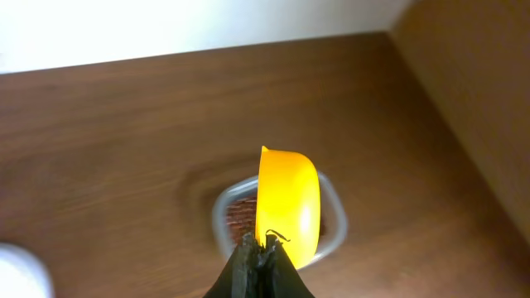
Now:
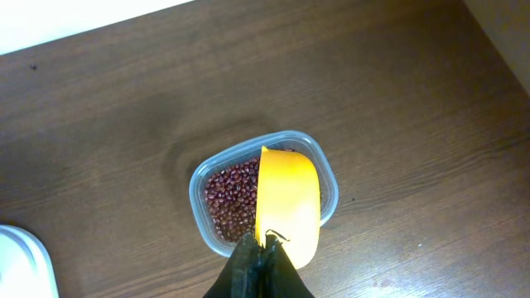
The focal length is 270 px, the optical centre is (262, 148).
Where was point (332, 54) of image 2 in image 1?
[325, 108]
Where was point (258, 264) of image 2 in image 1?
on the gripper
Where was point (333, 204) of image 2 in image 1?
[341, 231]
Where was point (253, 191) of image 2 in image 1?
hidden
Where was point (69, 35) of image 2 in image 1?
[92, 63]
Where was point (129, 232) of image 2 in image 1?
[139, 257]
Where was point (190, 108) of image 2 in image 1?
[205, 142]
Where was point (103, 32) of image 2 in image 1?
[125, 65]
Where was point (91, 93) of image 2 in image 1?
[108, 118]
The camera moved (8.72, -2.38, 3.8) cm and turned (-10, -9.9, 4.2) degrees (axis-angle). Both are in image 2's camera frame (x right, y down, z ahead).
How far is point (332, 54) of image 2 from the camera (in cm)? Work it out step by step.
Match in image 1: (325, 108)
Lens distortion: small
Without the rotation = (325, 108) rotated by (10, 9.9, -4.2) degrees = (376, 47)
Disparity in x = 376 − 332 = 44 px
Pixels from centre = 376 − 262 = 114 px
Depth = (focal length × move right − pixels from centre × move ahead) / disparity = (270 × 8.72 − 114 × 3.8) / 44 = (2354.4 − 433.2) / 44 = 1921.2 / 44 = 43.7 cm
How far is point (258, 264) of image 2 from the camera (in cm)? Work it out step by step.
Match in image 1: it moves with the camera, so can't triangulate
Depth ≈ 7.4 cm
